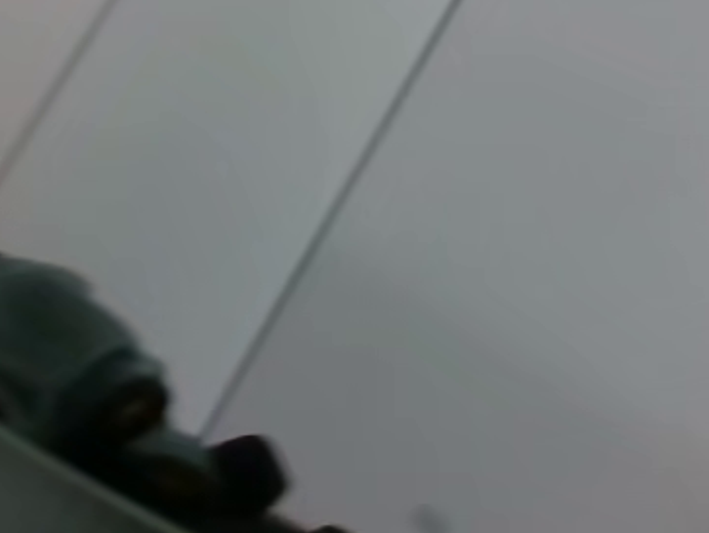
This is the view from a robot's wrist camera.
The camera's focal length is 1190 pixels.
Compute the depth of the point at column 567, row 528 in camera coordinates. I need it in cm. 91.2 centimetres
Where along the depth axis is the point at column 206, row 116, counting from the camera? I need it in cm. 78.6 centimetres
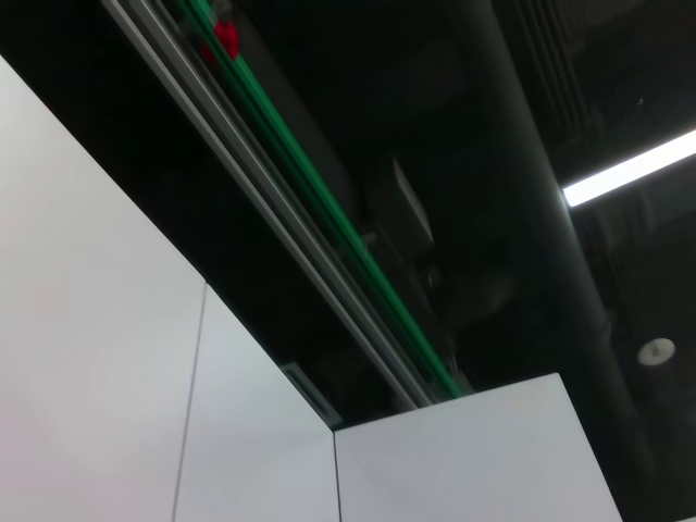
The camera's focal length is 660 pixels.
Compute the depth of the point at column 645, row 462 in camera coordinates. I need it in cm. 493.9 centimetres
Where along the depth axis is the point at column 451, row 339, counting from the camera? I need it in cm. 367.8 centimetres
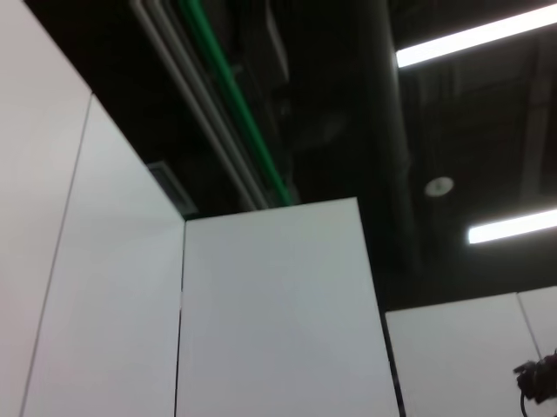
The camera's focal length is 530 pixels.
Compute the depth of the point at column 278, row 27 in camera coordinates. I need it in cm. 287.4 centimetres
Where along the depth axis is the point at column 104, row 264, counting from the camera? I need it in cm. 82.4 centimetres
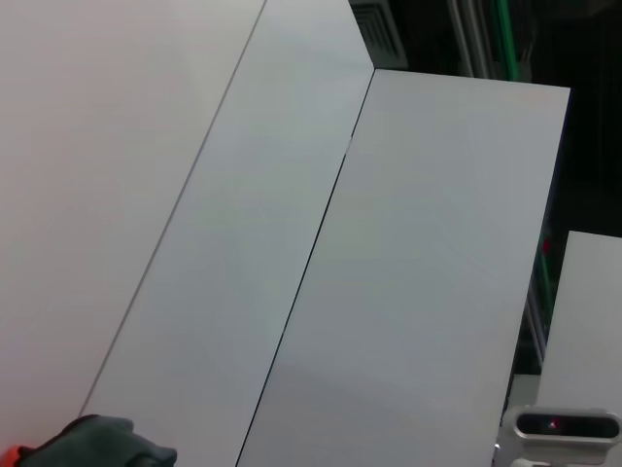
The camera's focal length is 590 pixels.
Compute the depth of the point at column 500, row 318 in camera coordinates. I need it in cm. 100.1 centimetres
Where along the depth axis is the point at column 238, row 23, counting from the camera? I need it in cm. 83.9 centimetres
